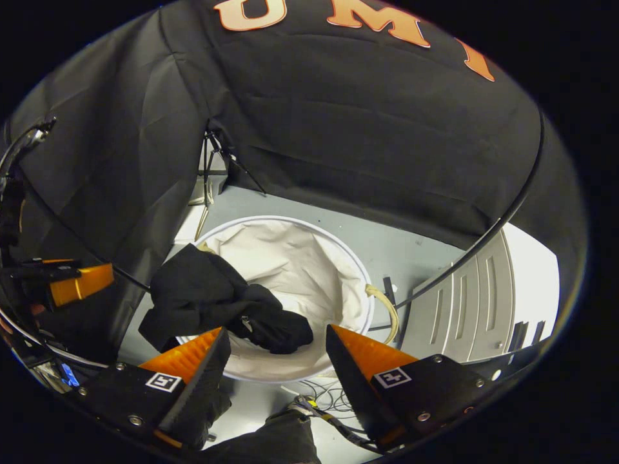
Say how far the spot at pixel (232, 209) is from the spot at pixel (318, 99). Give it in cm.
77.1 cm
Can you tell how much farther the camera is from the spot at pixel (246, 185) than from the spot at pixel (184, 132) in cm?
36.5 cm
Give me the depth of the spot at pixel (232, 209). Give it in cm.
106.7 cm
Find the distance between the spot at pixel (273, 103) and the camera. Give it in cm.
69.5 cm
Compared with the spot at pixel (196, 144), is the spot at pixel (318, 99) farther from the camera?
no
From the spot at pixel (273, 103), how far is the spot at pixel (196, 144) in cm?
42.6 cm
Give the depth of the spot at pixel (364, 343) relative to the camera. Give it in cm.
11.2 cm
